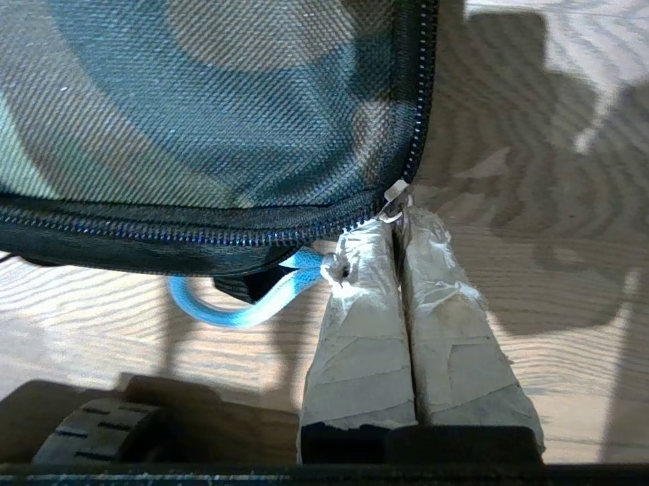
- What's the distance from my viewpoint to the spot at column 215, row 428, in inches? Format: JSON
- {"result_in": 16.3}
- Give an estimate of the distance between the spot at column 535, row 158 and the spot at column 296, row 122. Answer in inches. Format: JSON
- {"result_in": 7.0}
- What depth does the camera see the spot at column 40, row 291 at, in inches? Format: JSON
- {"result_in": 15.0}
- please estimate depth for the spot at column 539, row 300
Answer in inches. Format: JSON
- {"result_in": 12.2}
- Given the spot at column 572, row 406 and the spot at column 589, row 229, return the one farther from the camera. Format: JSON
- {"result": "spot at column 572, row 406"}
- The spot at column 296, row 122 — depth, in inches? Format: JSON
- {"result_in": 6.8}
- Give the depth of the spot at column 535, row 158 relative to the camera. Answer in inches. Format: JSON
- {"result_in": 10.7}
